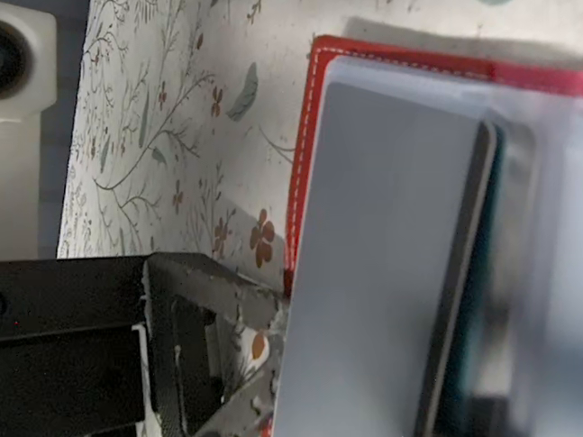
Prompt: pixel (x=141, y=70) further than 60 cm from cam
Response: nope

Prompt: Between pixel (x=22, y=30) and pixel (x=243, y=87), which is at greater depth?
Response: pixel (x=243, y=87)

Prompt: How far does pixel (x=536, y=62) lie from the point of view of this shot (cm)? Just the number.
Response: 9.5

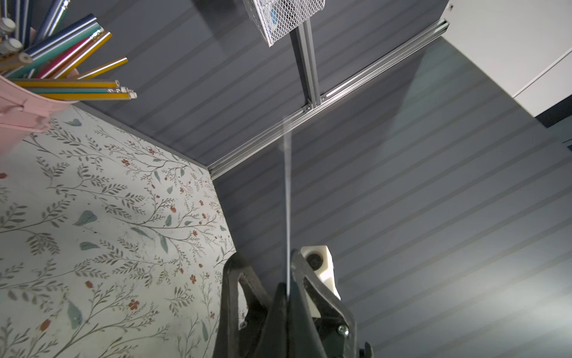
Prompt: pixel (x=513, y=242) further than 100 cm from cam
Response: nope

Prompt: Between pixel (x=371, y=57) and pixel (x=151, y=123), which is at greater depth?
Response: pixel (x=371, y=57)

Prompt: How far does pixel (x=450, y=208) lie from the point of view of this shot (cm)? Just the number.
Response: 56.1

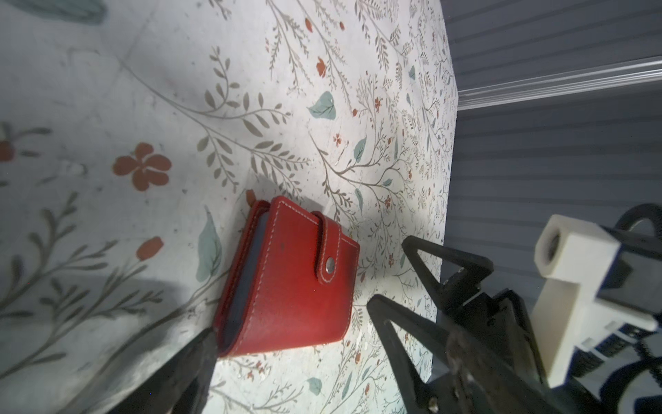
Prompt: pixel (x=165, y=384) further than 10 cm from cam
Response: nope

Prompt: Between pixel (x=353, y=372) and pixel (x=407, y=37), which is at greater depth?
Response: pixel (x=407, y=37)

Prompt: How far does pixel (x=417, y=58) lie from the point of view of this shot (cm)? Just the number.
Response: 34.4

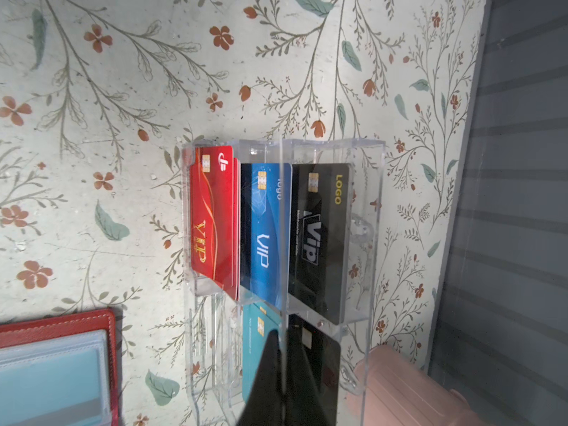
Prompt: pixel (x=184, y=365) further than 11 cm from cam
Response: yep

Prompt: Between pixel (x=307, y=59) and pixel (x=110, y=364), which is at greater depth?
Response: pixel (x=307, y=59)

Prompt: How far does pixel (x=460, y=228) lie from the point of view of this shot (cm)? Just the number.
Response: 37.0

